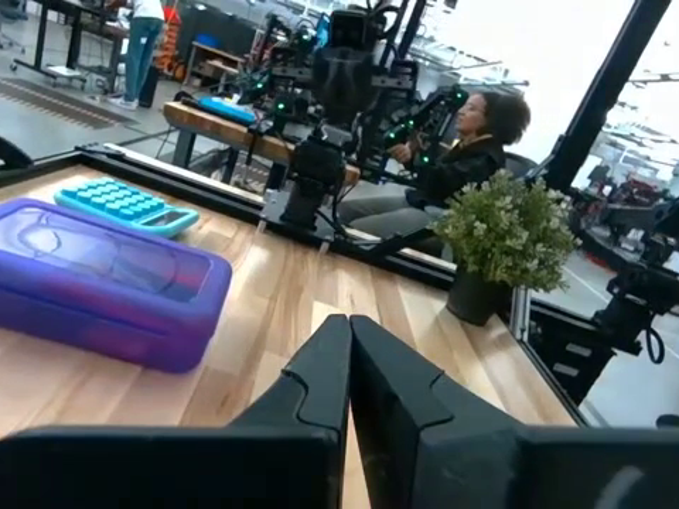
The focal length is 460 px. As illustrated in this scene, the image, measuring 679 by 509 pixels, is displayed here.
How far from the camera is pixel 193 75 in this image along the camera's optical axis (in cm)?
475.6

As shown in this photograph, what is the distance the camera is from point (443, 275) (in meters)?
0.813

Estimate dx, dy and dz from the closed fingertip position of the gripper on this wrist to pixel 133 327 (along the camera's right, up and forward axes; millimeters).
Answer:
(-165, -37, 238)

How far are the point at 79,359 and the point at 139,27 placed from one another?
5.231 metres

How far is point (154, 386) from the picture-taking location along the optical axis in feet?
1.129

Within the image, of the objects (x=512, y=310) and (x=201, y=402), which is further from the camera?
(x=512, y=310)

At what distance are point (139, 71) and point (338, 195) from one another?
191.18 inches

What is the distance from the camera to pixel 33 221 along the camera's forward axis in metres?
0.388

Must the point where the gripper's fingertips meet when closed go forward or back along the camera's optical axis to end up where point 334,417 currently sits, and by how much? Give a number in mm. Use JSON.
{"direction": "back", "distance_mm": 50}

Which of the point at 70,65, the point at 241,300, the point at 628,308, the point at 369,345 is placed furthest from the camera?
the point at 70,65

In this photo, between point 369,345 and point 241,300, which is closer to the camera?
point 369,345

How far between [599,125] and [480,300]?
1.040ft

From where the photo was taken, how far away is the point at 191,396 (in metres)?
0.350

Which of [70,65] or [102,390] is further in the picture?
[70,65]

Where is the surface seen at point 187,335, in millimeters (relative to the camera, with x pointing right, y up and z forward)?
(-121, -64, 356)

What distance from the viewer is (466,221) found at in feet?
2.120

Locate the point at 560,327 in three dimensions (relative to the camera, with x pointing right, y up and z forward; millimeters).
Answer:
(387, -128, 822)

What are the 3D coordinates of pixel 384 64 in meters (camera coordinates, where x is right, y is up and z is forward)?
(0.058, 0.252, 0.611)

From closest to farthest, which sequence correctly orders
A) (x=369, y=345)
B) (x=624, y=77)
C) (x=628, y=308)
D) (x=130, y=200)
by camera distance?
(x=369, y=345) < (x=130, y=200) < (x=624, y=77) < (x=628, y=308)

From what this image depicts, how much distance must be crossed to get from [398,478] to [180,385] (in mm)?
327

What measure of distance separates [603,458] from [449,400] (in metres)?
0.030

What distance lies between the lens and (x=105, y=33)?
4.963 m

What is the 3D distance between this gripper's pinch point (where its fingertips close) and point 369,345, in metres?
0.025

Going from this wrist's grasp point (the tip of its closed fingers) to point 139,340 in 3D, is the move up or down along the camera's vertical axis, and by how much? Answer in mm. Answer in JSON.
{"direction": "down", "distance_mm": 48}

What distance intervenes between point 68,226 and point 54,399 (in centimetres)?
16.9

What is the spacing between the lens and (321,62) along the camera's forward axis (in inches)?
23.53

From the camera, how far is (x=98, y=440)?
3.3 cm
